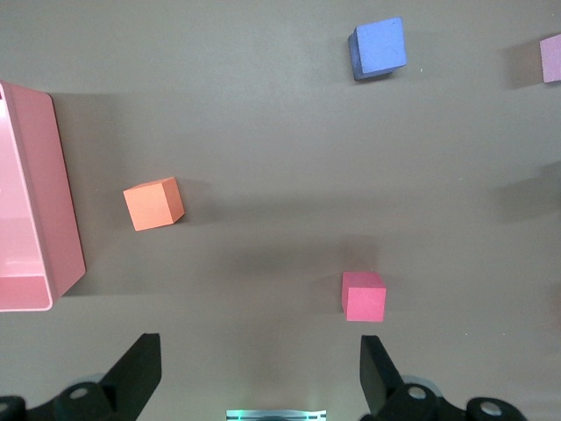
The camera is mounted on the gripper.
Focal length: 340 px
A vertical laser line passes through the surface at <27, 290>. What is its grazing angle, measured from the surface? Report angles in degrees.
7 degrees
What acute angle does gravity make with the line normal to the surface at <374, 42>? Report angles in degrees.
4 degrees
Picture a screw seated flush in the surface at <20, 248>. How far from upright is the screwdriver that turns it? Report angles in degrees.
0 degrees
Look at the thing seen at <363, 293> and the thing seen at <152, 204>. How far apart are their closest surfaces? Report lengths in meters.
0.28 m
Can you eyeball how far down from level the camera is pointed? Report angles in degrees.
76 degrees
